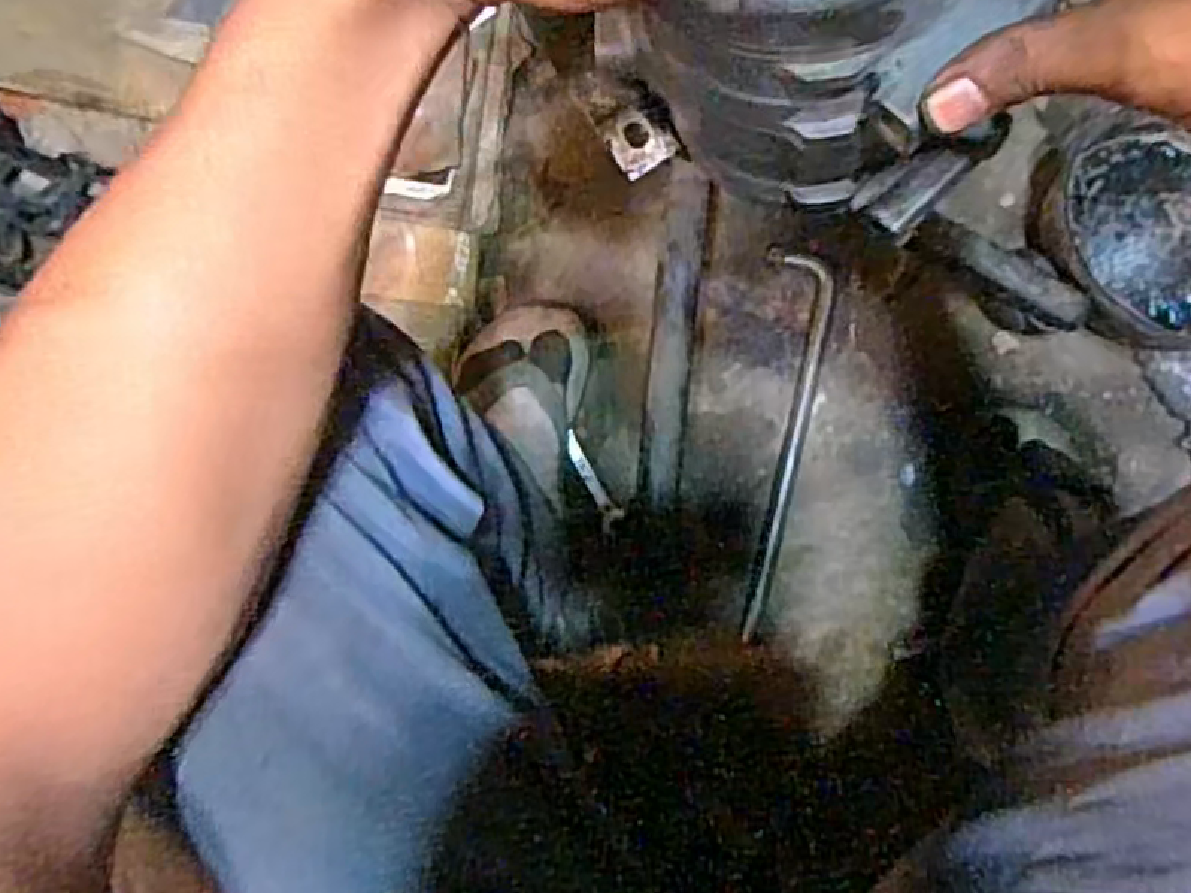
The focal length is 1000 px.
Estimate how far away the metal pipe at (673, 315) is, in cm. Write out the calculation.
Edges: (695, 167), (651, 507)
Real size across the line of sight ~ 25.3 cm
Size in the image = sqrt((695 - 651)**2 + (507 - 167)**2) = 343 px
Distance = focal length * real size / size in the image = 1000 * 25.3 / 343 = 73.8 cm
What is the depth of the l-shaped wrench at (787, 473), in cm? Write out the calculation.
Edges: (802, 252), (757, 641)
Real size across the line of sight ~ 31.5 cm
Size in the image = sqrt((802 - 757)**2 + (641 - 252)**2) = 392 px
Distance = focal length * real size / size in the image = 1000 * 31.5 / 392 = 80.4 cm
